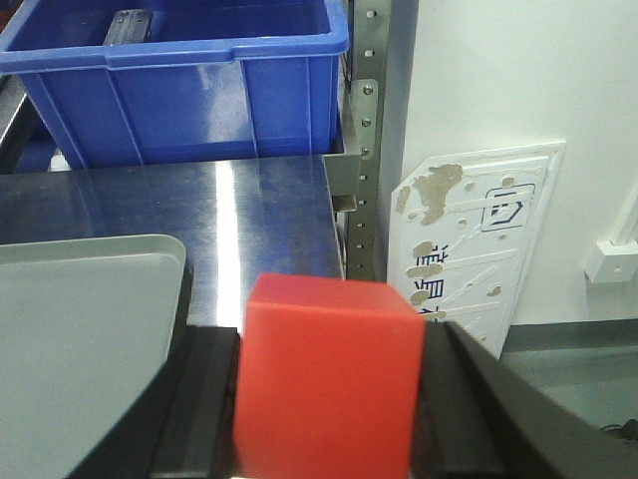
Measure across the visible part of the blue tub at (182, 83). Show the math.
Actual span ≈ 31.4 cm
Edges: (24, 83), (336, 83)
Span in the image = 336 - 24 = 312 px
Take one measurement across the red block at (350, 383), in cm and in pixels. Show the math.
Actual span ≈ 3.2 cm
Edges: (238, 373), (417, 389)
Span in the image = sqrt((417 - 238)^2 + (389 - 373)^2) = 180 px
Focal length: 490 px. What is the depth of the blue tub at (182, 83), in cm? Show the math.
Depth = focal length * actual span / span in the image = 490 * 31.4 / 312 = 49.3 cm
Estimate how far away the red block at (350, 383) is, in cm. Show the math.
Depth = focal length * actual span / span in the image = 490 * 3.2 / 180 = 8.7 cm
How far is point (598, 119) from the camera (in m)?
0.857
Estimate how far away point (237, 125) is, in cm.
55.3
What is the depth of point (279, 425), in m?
0.086
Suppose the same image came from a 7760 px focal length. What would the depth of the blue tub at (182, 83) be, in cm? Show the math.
Depth = focal length * actual span / span in the image = 7760 * 31.4 / 312 = 781.0 cm
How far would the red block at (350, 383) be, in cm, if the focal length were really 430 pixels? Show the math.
Depth = focal length * actual span / span in the image = 430 * 3.2 / 180 = 7.6 cm
